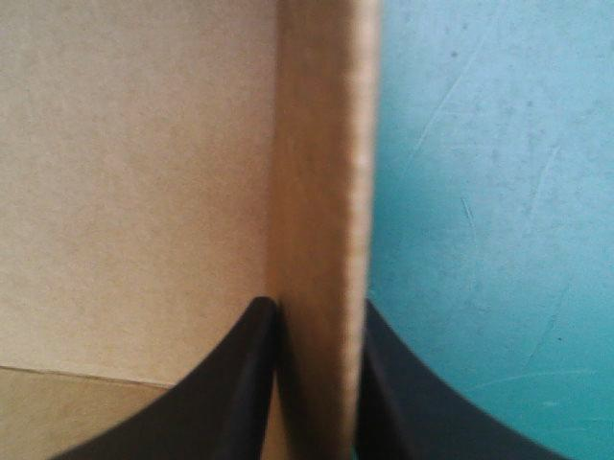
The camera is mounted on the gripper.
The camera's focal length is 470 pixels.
- How far is point x=437, y=285 from where the picture was taken?
- around 19 cm
- How far is point x=76, y=282 from where the picture was taken?
- around 20 cm
- Work out how far point x=441, y=264 is from the camera's viewpoint.
- around 18 cm
- What distance separates point x=441, y=264 from point x=458, y=31?
- around 8 cm
- What's the distance between point x=588, y=290 and point x=203, y=173?
- around 15 cm
